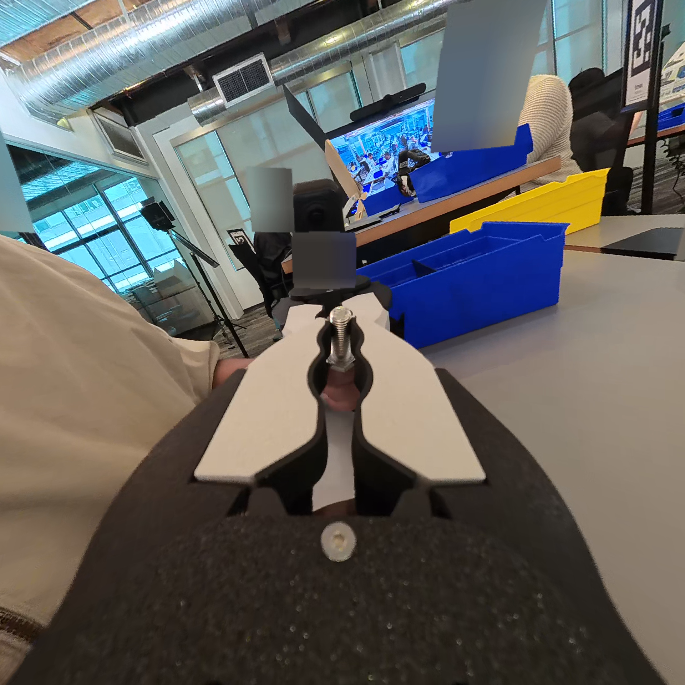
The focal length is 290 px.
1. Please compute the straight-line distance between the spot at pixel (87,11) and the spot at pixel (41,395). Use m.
4.522m
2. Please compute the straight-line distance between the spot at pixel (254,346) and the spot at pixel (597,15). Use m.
6.616m
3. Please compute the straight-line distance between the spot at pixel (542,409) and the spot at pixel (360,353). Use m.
0.226m
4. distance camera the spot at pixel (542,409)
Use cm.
24.7cm
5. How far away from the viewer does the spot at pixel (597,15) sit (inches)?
160.1in
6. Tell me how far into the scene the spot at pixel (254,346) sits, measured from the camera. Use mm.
3342mm
